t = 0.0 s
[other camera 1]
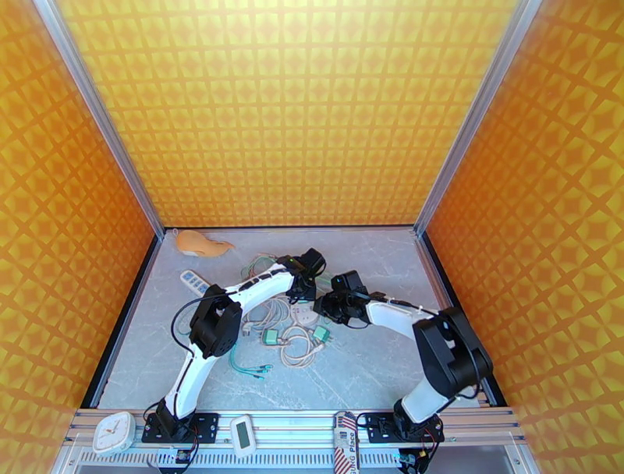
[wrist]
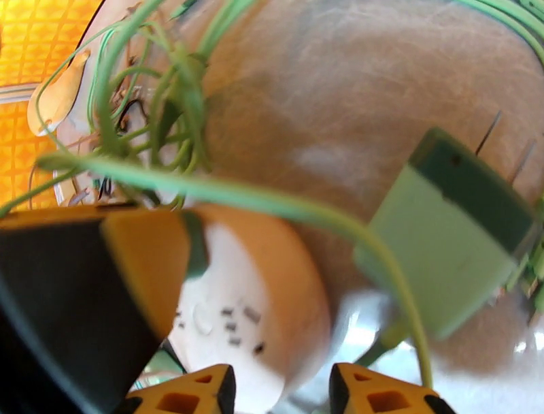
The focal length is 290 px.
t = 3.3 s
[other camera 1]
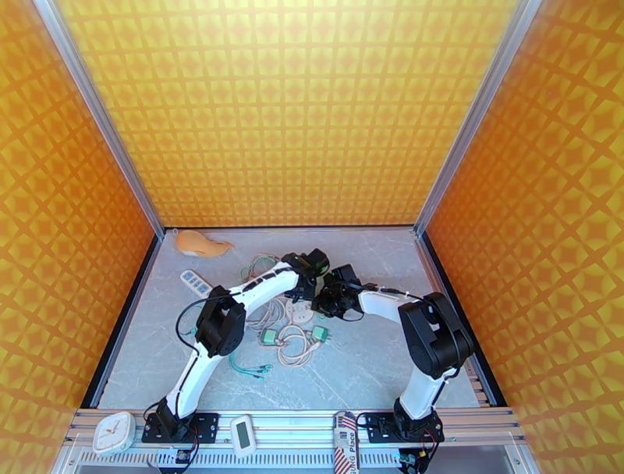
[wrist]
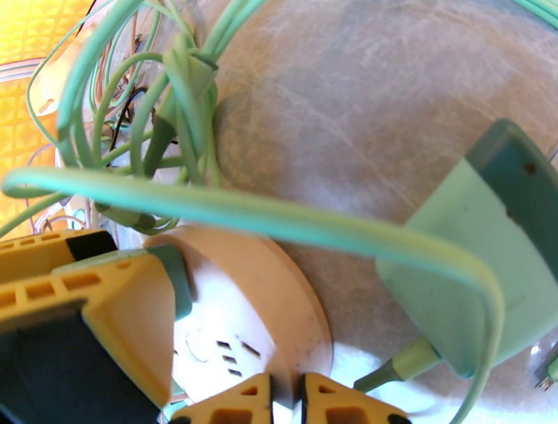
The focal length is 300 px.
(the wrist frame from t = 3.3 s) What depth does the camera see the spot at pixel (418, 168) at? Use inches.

2.9

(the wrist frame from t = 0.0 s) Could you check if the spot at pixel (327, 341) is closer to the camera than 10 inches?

Yes

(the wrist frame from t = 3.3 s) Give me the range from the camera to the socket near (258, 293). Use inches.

3.5

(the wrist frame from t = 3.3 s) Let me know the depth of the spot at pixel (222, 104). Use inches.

4.5

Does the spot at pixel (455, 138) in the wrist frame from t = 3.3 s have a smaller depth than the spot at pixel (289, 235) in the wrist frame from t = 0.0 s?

Yes

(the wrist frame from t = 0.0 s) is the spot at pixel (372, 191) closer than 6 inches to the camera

Yes

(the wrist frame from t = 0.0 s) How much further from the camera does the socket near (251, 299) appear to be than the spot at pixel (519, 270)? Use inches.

1.4

